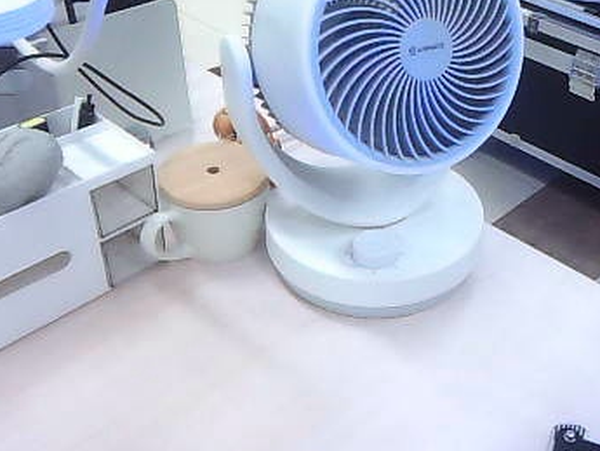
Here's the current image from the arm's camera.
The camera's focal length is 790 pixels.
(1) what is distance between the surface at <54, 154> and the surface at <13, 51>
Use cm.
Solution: 15.4 centimetres.
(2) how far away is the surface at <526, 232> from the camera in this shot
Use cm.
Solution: 193.1 centimetres.
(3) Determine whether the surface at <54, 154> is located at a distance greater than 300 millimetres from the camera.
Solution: Yes.
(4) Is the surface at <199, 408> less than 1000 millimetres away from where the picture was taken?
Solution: Yes.
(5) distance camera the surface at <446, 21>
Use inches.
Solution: 22.7 inches.
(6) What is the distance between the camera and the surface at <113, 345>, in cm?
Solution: 68.8 centimetres.
